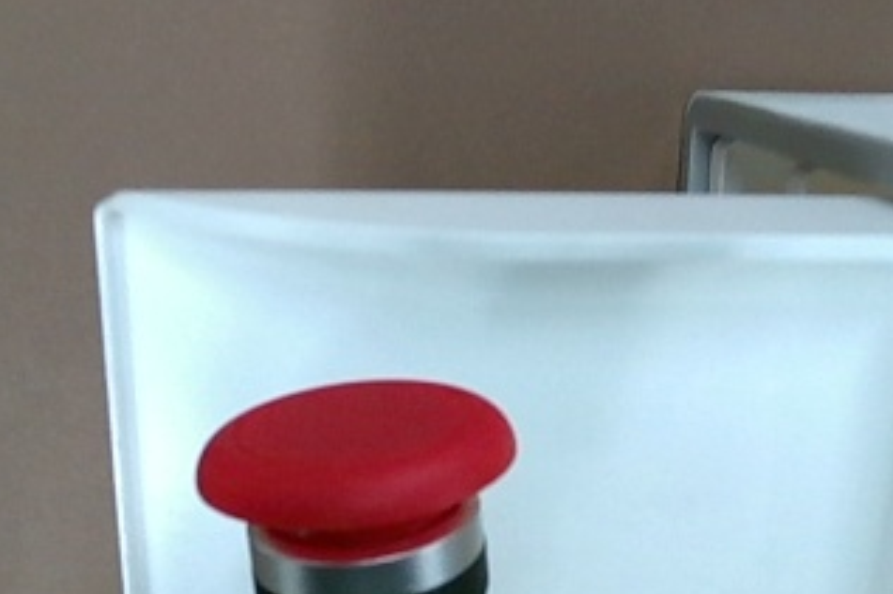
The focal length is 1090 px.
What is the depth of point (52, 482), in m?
0.422
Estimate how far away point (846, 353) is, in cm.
26.0
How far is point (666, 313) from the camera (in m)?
0.248
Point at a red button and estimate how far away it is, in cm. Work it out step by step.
Location: (370, 465)
Opposite edges: (202, 492), (514, 448)
Size in the image = √((514 - 202)² + (492 - 448)²) = 315 px
Actual size ≈ 3.8 cm
Depth = focal length × actual size / size in the image = 1090 × 3.8 / 315 = 13.1 cm
